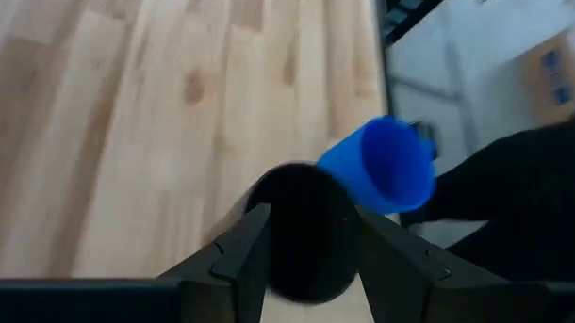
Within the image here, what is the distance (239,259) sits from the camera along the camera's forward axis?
6.5cm

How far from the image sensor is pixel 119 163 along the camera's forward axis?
254 millimetres

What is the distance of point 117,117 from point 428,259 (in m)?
0.275

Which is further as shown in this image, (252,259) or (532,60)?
(532,60)

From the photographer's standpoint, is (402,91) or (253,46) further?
(402,91)

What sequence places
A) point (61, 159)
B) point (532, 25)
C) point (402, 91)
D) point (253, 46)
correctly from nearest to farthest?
point (61, 159) → point (253, 46) → point (402, 91) → point (532, 25)

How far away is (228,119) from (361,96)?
0.194 metres

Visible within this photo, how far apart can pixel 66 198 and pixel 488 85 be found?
2616 millimetres

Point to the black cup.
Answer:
[305, 234]

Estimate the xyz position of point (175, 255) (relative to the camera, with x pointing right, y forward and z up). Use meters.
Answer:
(-0.092, 0.249, -0.077)

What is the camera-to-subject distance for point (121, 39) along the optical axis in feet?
0.962

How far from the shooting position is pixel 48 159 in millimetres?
233

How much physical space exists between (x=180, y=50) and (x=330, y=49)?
20.2 cm

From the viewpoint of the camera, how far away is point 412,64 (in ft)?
6.109

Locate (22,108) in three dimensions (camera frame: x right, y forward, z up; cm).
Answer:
(-20.7, 23.7, 4.1)

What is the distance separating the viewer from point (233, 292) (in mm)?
56

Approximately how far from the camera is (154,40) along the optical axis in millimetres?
309

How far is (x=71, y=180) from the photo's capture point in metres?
0.235
